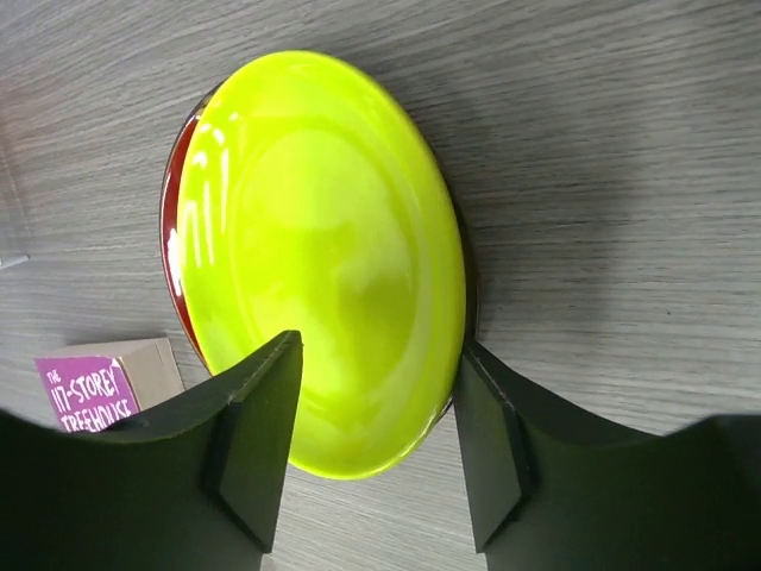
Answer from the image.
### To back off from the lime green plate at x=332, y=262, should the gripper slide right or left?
right

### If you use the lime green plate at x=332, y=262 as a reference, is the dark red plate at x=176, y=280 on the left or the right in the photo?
left

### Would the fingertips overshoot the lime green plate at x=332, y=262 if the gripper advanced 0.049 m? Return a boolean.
true

